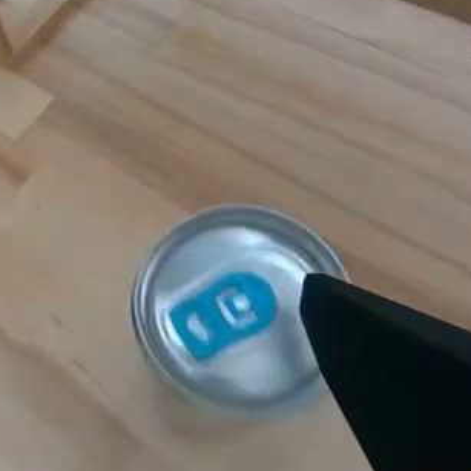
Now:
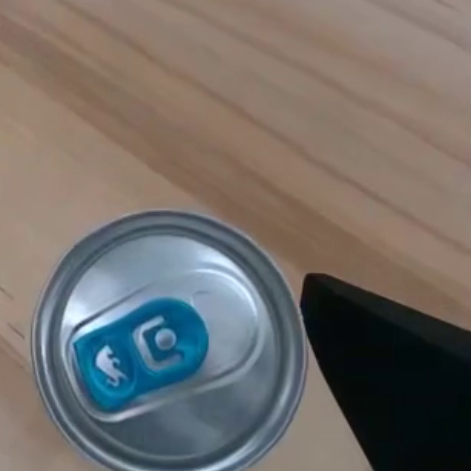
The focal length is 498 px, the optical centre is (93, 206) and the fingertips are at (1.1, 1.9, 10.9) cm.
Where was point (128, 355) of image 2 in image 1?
[212, 315]
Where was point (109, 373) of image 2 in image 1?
[198, 330]
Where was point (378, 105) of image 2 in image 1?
[396, 159]
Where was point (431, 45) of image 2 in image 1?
[436, 108]
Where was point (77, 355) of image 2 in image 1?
[170, 318]
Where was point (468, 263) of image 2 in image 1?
out of view
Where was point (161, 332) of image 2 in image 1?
[237, 298]
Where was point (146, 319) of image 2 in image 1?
[225, 288]
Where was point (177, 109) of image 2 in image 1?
[212, 165]
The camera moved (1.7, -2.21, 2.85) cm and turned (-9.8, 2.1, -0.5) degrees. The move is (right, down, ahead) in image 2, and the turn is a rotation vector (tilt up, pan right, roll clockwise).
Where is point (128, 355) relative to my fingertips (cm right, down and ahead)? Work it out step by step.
In image 1: (212, 315)
Lens distortion: small
With the camera's turn undone = (212, 315) rotated by (9.8, -2.1, 0.5) degrees = (190, 229)
Shift in y = 229 - 355 = -126 px
Pixels from centre = 229 - 206 = 23 px
Depth = (focal length · move down - pixels from centre · move ahead) / shift = (498 · (-2.21) - 23 · 2.85) / (-126) = (-1100.58 - 65.55) / (-126) = -1166.13 / (-126) = 9.3 cm
Right of the camera = (x - centre x) · depth / focal length = (128 - 93) · 9.3 / 498 = 0.7 cm
Down from the camera = (y - centre y) · depth / focal length = (355 - 206) · 9.3 / 498 = 2.8 cm
Offset = (right, down, depth) - fingertips = (0.7, 2.8, 9.3) - (1.1, 1.9, 10.9) = (-0.4, 0.9, -1.6) cm
Between the fingers? yes
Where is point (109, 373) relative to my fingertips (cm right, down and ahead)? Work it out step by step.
In image 1: (198, 330)
Lens distortion: small
With the camera's turn undone = (198, 330) rotated by (9.8, -2.1, 0.5) degrees = (176, 243)
Shift in y = 243 - 373 = -130 px
Pixels from centre = 243 - 206 = 37 px
Depth = (focal length · move down - pixels from centre · move ahead) / shift = (498 · (-2.21) - 37 · 2.85) / (-130) = (-1100.58 - 105.45) / (-130) = -1206.03 / (-130) = 9.3 cm
Right of the camera = (x - centre x) · depth / focal length = (109 - 93) · 9.3 / 498 = 0.3 cm
Down from the camera = (y - centre y) · depth / focal length = (373 - 206) · 9.3 / 498 = 3.1 cm
Offset = (right, down, depth) - fingertips = (0.3, 3.1, 9.3) - (1.1, 1.9, 10.9) = (-0.8, 1.2, -1.6) cm
Between the fingers? yes
